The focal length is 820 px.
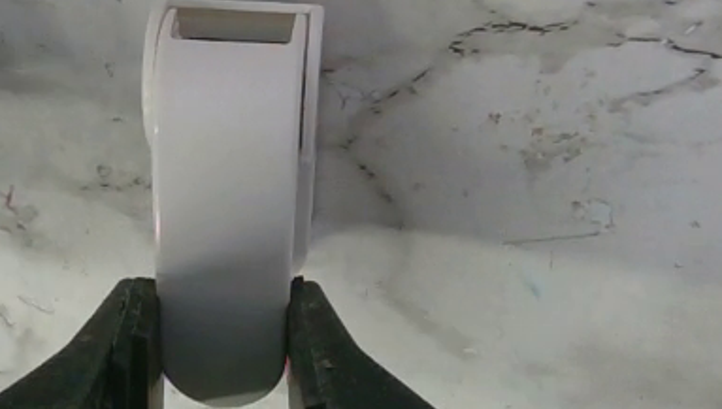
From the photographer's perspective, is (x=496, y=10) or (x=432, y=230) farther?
(x=432, y=230)

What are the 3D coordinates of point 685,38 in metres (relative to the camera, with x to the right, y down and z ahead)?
(0.048, -0.025, 0.130)

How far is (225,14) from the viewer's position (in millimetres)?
129

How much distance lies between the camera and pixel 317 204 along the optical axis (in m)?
0.168

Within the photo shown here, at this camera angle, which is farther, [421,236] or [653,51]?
[421,236]

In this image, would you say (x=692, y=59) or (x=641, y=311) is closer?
(x=692, y=59)

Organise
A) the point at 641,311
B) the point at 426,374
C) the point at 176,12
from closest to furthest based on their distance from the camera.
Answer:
the point at 176,12, the point at 641,311, the point at 426,374

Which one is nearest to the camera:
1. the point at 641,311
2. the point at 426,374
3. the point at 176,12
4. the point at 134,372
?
the point at 134,372

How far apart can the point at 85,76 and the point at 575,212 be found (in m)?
0.101

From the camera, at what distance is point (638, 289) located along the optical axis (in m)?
0.157

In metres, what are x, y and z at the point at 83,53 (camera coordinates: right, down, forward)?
(-0.057, -0.031, 0.163)

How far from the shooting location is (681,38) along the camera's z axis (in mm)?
130

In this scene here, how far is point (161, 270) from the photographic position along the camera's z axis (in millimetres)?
127

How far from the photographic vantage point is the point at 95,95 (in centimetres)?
16.8

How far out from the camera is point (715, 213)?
0.475ft

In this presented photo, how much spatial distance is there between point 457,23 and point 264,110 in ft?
0.128

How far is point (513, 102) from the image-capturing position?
0.143 metres

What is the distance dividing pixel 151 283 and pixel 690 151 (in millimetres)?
91

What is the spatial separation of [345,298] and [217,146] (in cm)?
6.9

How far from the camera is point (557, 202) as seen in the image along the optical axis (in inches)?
5.98

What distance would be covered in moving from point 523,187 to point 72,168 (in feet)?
0.327

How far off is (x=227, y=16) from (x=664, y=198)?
0.262 feet

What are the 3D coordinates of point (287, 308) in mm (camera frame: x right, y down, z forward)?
(-12, 17, 131)
